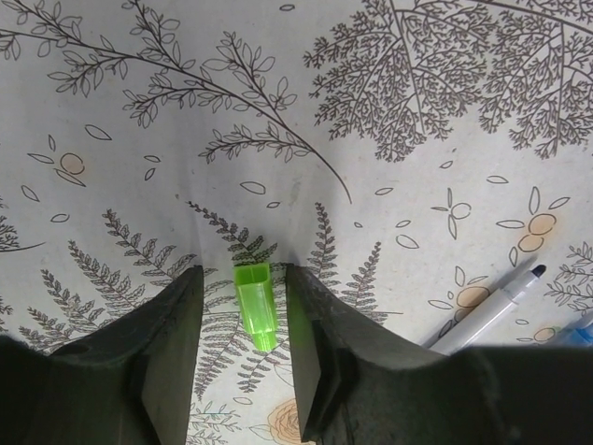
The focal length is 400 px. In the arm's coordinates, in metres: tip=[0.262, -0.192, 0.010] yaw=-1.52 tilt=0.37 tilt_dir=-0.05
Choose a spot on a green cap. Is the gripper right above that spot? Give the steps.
Green cap: pixel (252, 276)
Going straight down, the gripper lands at: (247, 275)
Gap right in the image ≈ 0.002 m
Gap up in the image ≈ 0.003 m
Image right, in the arm's axes = (cos(yaw), sin(yaw)) = (cos(-1.52), sin(-1.52)) = (0.051, -0.999)
Image up, in the arm's axes = (-sin(yaw), cos(yaw)) = (0.999, 0.051)
Move = gap right * image right + gap up * image up = 0.002 * (0.051, -0.999) + 0.003 * (0.999, 0.051) = (0.003, -0.002) m
Target = tip + move = (0.262, -0.192) + (0.003, -0.002) = (0.265, -0.194) m
Distance to move = sqrt(0.003^2 + (-0.002)^2) = 0.004 m
Lined up (within 0.02 m)? 0.004 < 0.02, so yes
